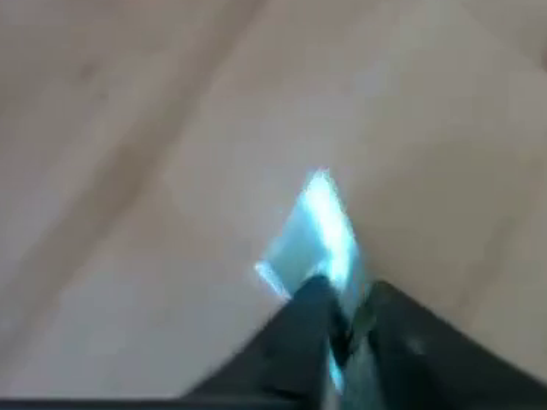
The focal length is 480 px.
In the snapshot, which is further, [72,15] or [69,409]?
[72,15]

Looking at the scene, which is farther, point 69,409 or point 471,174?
point 471,174

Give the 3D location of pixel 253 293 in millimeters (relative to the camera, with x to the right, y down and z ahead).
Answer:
(-4, 18, 99)

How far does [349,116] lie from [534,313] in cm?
6.3

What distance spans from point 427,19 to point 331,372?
8.4cm

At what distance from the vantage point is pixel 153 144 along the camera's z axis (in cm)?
10.1

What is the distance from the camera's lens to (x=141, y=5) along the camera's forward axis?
0.104 meters

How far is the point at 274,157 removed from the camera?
103 millimetres

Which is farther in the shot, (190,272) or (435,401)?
(190,272)

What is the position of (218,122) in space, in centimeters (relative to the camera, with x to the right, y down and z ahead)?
(-1.1, -1.7, 10.3)

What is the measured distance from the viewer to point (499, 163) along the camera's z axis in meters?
0.109

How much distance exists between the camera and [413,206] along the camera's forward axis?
10.5cm

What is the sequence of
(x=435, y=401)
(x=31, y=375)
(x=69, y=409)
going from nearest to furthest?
(x=69, y=409) < (x=435, y=401) < (x=31, y=375)

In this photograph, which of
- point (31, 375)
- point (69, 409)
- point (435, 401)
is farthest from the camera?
point (31, 375)

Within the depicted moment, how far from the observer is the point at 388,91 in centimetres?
10.8

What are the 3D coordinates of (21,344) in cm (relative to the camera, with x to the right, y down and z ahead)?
(-4.8, 2.7, 9.3)

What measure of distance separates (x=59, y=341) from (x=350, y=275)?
59 millimetres

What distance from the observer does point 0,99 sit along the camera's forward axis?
99 millimetres

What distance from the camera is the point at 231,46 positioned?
105 millimetres

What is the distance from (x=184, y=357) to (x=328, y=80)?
0.067 metres

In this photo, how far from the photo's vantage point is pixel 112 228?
0.098 m

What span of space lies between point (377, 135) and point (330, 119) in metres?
0.011

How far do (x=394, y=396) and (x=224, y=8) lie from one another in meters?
0.087
